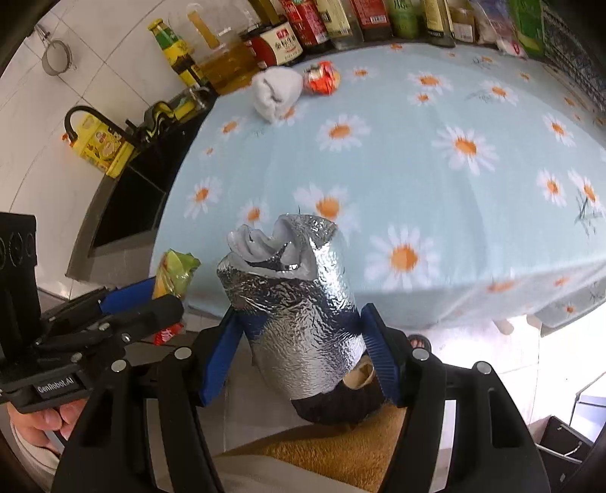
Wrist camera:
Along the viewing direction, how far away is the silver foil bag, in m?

0.082 metres

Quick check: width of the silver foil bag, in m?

0.050 metres

